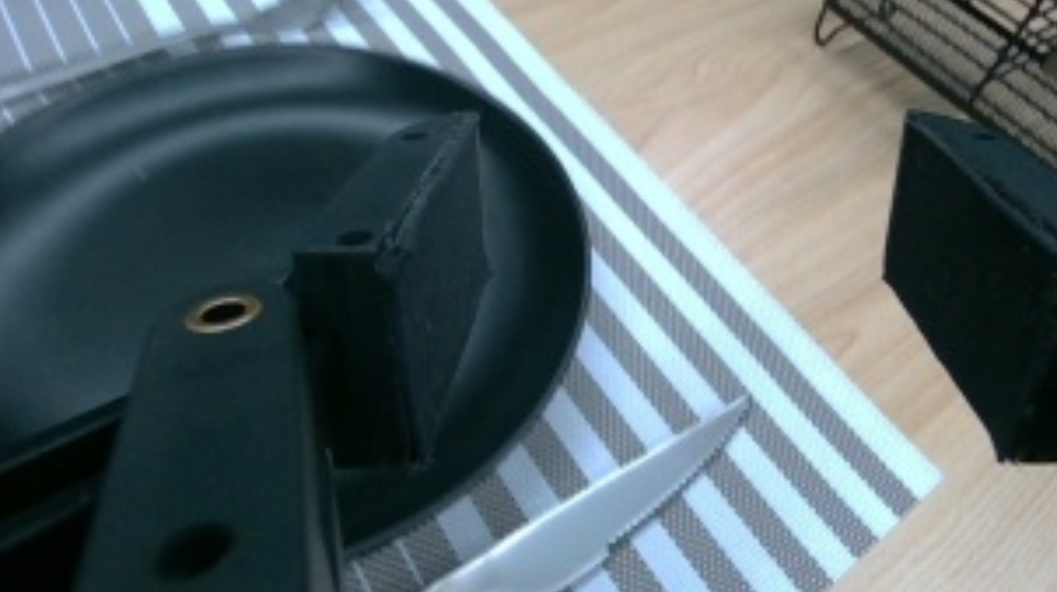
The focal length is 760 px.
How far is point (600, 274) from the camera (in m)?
0.299
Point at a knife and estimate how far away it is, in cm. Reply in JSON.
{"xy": [586, 520], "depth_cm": 22.6}
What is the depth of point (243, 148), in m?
0.303
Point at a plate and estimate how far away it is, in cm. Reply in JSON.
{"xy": [127, 211], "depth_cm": 27.3}
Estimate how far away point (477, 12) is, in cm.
39.8
